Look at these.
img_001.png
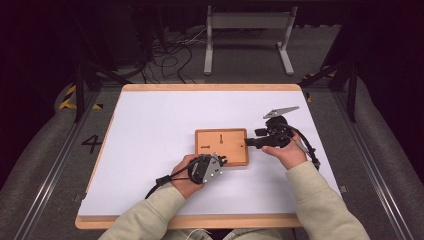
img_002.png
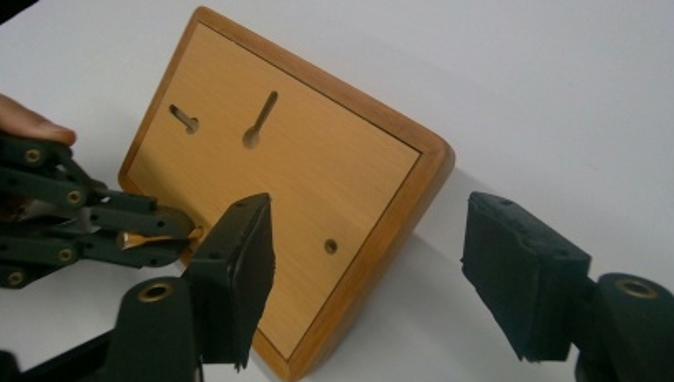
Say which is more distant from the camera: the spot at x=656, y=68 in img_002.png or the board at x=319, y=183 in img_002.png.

the spot at x=656, y=68 in img_002.png

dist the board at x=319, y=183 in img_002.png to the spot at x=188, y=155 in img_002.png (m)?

0.086 m

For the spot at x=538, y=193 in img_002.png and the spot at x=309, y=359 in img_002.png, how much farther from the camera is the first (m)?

0.031 m

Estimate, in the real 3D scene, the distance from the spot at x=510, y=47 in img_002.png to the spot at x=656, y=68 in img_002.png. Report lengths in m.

0.079 m

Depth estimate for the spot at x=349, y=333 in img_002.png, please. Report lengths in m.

0.172 m

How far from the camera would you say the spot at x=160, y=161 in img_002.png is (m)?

0.209 m

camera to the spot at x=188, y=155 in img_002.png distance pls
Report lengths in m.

0.197 m

